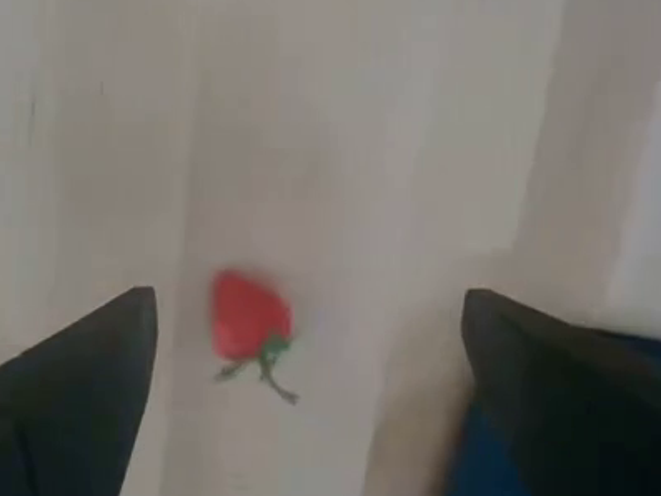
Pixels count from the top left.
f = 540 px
Range to the lone red strawberry at (x=247, y=317)?
Answer: I'd estimate 7.8 inches.
If I'm looking through this camera, how far away is pixel (x=195, y=435)?
Answer: 9.0 inches.
How much distance separates the camera from pixel (x=358, y=363)?
Answer: That's 9.4 inches.
How far away from the viewer does pixel (x=120, y=345) sit?
Answer: Depth: 3.1 inches.
What's the camera's distance to pixel (x=458, y=10)?
Answer: 8.6 inches from the camera.
what depth is pixel (x=205, y=403) at
Answer: Pixel (x=205, y=403) sits about 8.9 inches away.
Can you tell if pixel (x=97, y=490) is closer to the camera than pixel (x=192, y=413)? (yes/no)
Answer: yes
